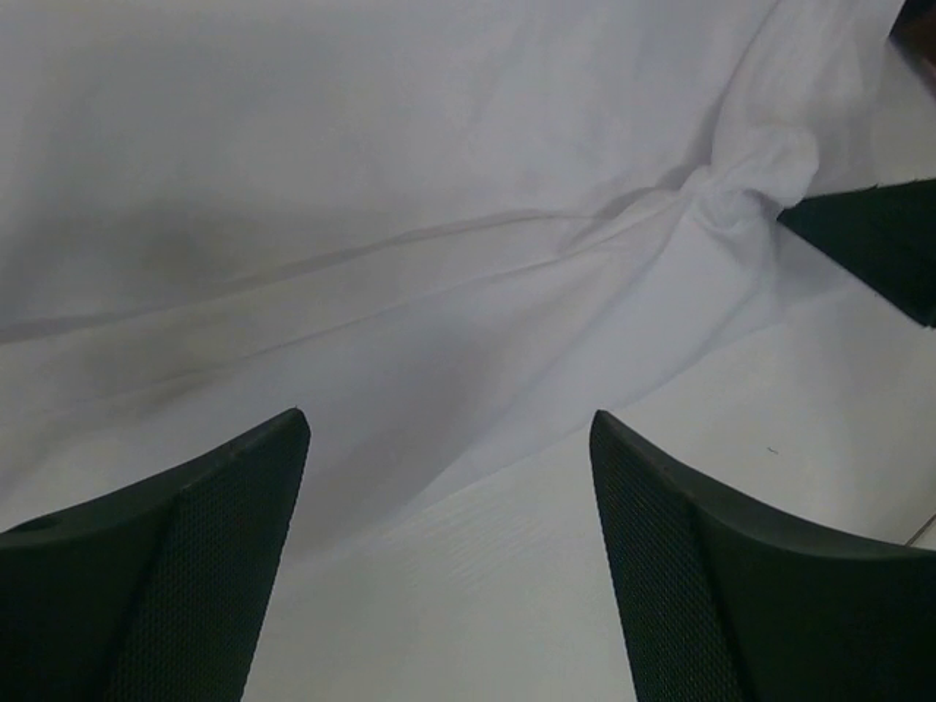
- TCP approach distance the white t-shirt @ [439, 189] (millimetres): 99
